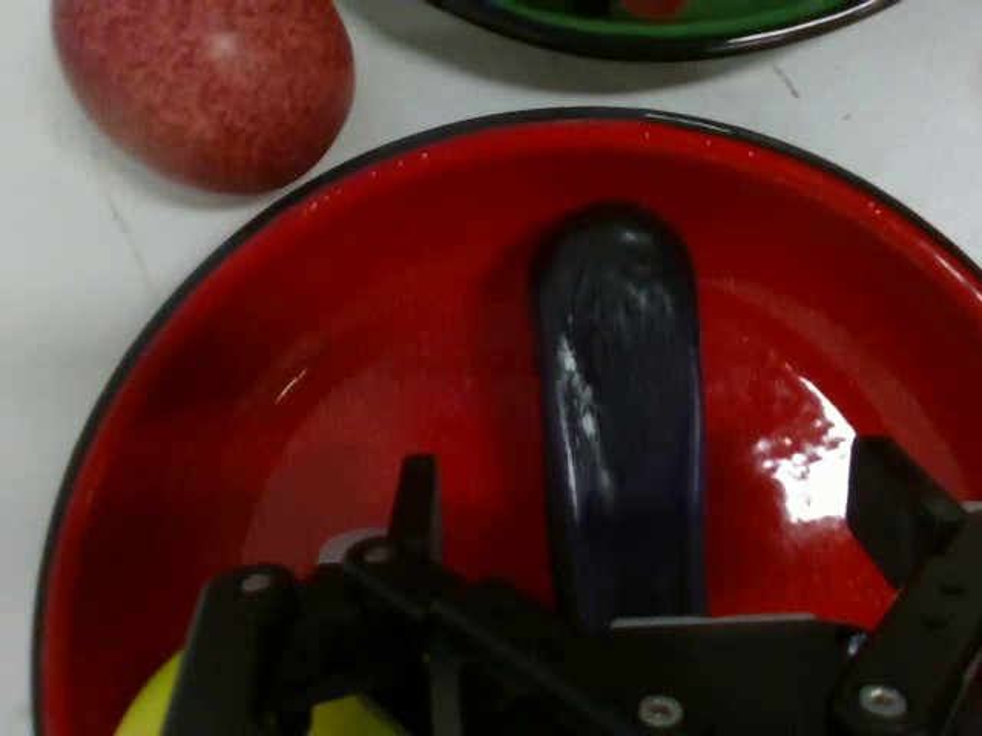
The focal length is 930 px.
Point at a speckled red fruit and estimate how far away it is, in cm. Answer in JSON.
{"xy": [200, 83], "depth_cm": 18.6}
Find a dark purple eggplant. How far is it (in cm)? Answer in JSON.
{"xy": [620, 414], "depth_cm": 19.8}
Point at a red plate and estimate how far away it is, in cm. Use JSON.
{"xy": [307, 384], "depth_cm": 23.1}
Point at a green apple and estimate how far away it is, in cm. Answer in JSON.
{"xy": [146, 709], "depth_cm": 18.0}
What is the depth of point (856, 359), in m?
0.227
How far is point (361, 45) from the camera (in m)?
0.239
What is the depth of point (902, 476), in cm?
16.3
